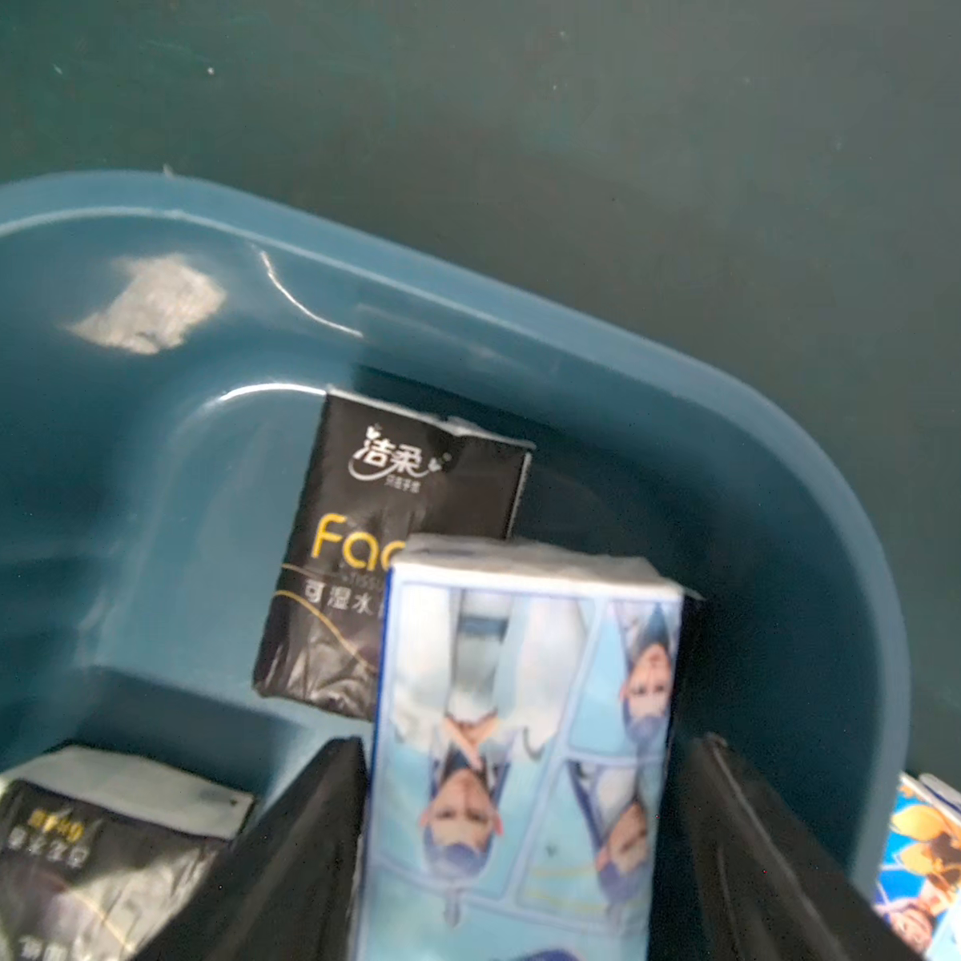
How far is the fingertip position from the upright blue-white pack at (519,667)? 1.2 inches
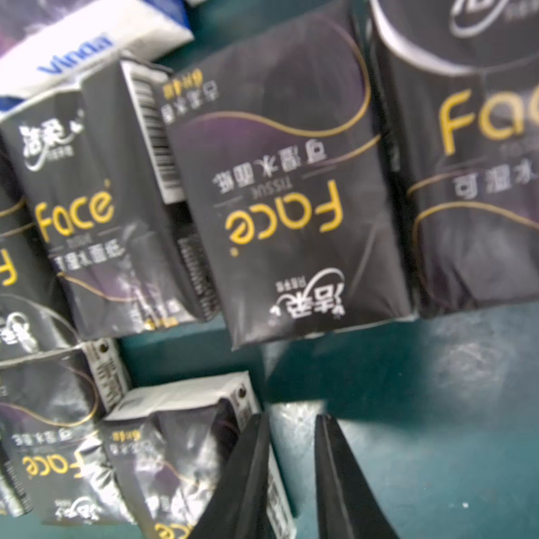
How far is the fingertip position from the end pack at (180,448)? 1.2 inches
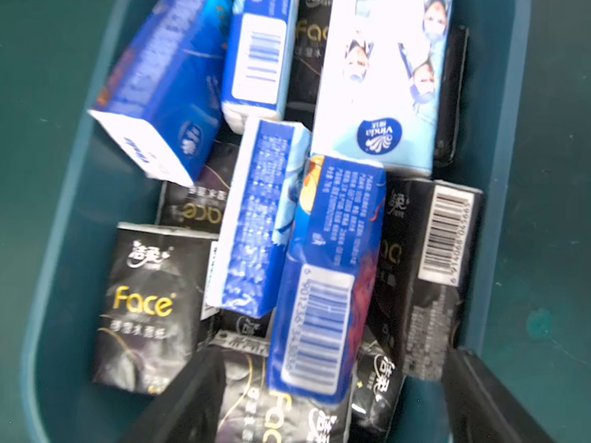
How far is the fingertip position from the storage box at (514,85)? 4.5 inches
